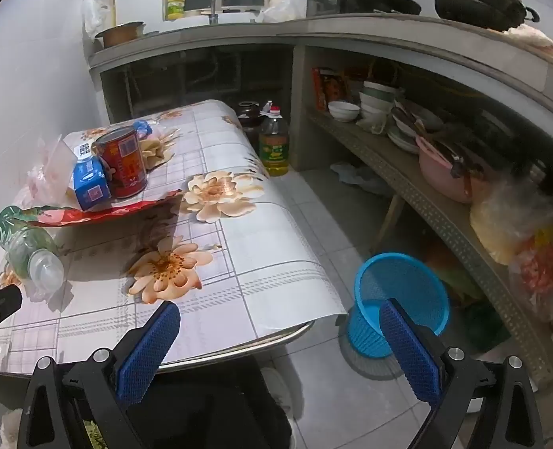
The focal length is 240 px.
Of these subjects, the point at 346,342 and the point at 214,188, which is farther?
the point at 346,342

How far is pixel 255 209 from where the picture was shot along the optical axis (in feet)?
1.056

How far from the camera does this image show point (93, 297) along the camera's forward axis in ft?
0.712

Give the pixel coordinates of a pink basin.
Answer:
[448, 174]

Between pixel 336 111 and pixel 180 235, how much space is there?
0.827m

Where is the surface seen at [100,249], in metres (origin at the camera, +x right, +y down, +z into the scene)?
(-0.238, 0.030, 0.270)

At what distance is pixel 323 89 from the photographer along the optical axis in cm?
95.5

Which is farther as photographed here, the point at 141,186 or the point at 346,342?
the point at 346,342

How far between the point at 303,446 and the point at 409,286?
0.526 m

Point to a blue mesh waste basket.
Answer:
[397, 288]

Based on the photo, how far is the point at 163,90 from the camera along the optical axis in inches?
53.89

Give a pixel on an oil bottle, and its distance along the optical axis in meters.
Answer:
(273, 142), 1.146 meters

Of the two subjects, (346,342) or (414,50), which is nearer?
(414,50)

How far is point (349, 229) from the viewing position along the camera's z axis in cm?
96.8

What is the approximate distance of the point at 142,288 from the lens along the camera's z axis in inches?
9.07

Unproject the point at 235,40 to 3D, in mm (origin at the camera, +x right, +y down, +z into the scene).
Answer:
(-200, -906, 946)

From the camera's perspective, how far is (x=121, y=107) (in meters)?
1.233

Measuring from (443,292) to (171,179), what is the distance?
2.203 ft

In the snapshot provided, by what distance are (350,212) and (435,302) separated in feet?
1.903

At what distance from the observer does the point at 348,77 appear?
3.186 feet
